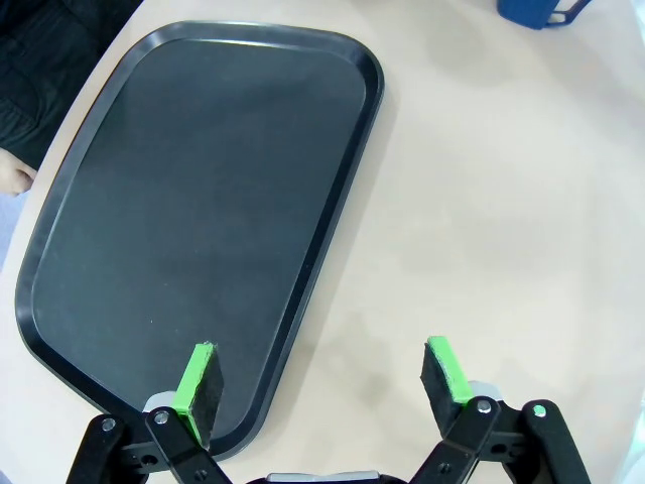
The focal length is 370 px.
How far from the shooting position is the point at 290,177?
0.840ft

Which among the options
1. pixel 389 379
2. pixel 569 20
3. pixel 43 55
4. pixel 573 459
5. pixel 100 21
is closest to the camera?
pixel 573 459

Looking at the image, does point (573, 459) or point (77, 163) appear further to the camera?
point (77, 163)

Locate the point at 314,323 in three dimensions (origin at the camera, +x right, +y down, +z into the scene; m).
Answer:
(-0.004, 0.049, 0.235)

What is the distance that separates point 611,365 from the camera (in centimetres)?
19.9

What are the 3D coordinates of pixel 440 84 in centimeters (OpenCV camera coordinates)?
(9.6, -13.2, 26.3)

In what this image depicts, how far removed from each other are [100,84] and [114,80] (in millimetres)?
36

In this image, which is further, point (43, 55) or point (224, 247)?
point (43, 55)

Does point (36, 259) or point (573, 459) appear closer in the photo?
point (573, 459)

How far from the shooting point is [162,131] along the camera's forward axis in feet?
0.925

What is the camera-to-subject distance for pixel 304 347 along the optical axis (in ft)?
0.763

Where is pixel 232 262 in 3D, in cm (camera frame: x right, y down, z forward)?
(-6.1, 1.0, 24.8)

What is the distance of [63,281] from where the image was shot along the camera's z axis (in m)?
0.264

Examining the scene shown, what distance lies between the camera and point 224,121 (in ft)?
0.902

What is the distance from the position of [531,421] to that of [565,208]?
8.15 inches

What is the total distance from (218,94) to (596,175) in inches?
12.64

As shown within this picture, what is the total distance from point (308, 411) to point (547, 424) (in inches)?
6.67

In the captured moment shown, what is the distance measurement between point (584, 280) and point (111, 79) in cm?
45.4

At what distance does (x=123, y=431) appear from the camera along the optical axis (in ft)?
0.284

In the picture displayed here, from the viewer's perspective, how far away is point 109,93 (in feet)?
0.978

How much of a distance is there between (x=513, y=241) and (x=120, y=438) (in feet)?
0.814

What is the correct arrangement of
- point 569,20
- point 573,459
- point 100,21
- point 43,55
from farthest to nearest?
point 100,21, point 43,55, point 569,20, point 573,459

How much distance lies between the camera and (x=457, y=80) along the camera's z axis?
0.860ft
